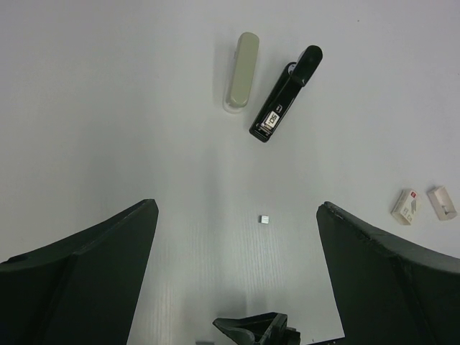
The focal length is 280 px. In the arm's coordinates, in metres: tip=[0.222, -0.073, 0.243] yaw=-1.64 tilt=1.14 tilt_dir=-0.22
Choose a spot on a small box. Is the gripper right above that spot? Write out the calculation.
Small box: pixel (405, 211)
Going straight down, the gripper lands at: (183, 228)
Gap right in the picture ≈ 0.353 m
Gap up in the picture ≈ 0.029 m
Picture right, in the arm's axes = (cos(yaw), sin(yaw)) = (cos(-1.64), sin(-1.64)) = (-0.069, -0.998)
Picture up, in the arm's axes = (-sin(yaw), cos(yaw)) = (0.998, -0.069)
Move = gap right * picture right + gap up * picture up = 0.353 * (-0.069, -0.998) + 0.029 * (0.998, -0.069) = (0.005, -0.354) m
New position = tip + move = (0.222, -0.073) + (0.005, -0.354) = (0.227, -0.427) m
Length of the move = sqrt(0.005^2 + (-0.354)^2) = 0.354 m
Lined up (within 0.02 m)? 0.354 >= 0.02, so no
